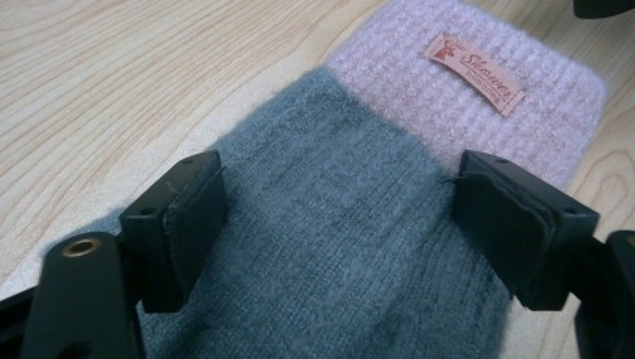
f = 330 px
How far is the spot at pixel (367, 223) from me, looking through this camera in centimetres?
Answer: Its depth is about 8.7 centimetres.
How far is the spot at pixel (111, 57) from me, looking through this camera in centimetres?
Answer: Its depth is about 13.7 centimetres.
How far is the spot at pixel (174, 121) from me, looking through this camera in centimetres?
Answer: Its depth is about 12.5 centimetres.
